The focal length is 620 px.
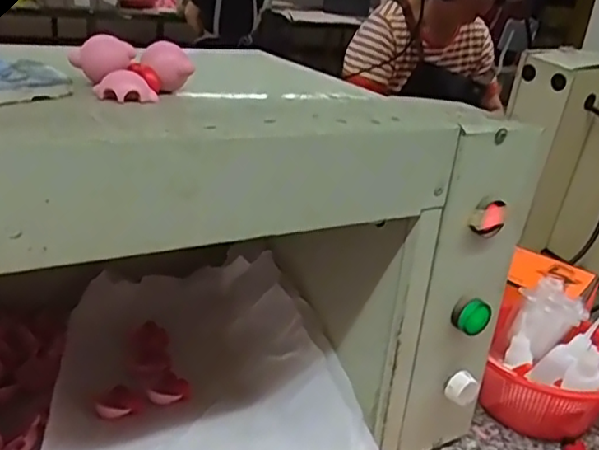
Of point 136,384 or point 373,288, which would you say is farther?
point 136,384

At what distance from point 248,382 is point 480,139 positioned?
0.977 ft

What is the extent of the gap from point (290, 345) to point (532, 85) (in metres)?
0.51

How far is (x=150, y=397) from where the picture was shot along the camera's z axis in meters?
0.52

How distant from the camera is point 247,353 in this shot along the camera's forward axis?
0.57 meters

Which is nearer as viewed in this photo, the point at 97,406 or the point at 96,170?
the point at 96,170

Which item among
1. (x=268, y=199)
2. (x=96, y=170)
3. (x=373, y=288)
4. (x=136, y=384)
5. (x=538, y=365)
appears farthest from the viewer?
(x=538, y=365)

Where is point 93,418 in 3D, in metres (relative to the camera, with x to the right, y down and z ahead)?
(-0.163, 0.152, 0.487)

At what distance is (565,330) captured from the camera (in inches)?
23.69

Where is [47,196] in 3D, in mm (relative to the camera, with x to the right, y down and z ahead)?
(-113, -13, 277)

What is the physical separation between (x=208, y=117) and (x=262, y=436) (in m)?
0.28

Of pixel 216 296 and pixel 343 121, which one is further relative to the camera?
pixel 216 296

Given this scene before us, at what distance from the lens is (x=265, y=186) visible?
0.34m

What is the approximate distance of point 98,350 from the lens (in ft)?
1.86

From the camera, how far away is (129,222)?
29.6 centimetres

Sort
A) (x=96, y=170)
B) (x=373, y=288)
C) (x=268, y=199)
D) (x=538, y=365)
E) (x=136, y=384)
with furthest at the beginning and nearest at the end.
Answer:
(x=538, y=365) → (x=136, y=384) → (x=373, y=288) → (x=268, y=199) → (x=96, y=170)

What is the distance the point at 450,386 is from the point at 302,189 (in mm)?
238

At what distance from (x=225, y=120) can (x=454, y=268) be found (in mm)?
210

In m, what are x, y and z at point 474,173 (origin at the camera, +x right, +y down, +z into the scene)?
(0.119, -0.035, 0.420)

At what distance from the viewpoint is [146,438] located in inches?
19.14

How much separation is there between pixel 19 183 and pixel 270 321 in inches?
12.88

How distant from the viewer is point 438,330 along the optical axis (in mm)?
472

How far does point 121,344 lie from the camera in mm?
583
